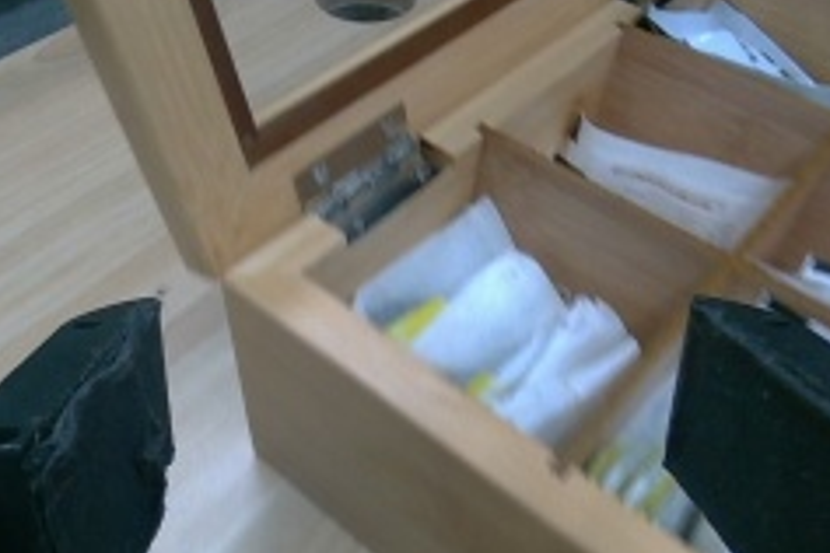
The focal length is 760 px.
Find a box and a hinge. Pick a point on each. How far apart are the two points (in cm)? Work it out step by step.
Box: pixel (229, 148), depth ~ 15.7 cm
Hinge: pixel (351, 183), depth ~ 18.1 cm
Difference across the image ~ 2.5 cm
Depth difference = 18.1 - 15.7 = 2.4 cm
Straight-line distance = sqrt(difference across the image**2 + depth difference**2) = sqrt(2.5**2 + 2.4**2) = 3.5 cm
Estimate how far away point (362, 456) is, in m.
0.17
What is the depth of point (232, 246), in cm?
16.5
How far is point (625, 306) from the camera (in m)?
0.19
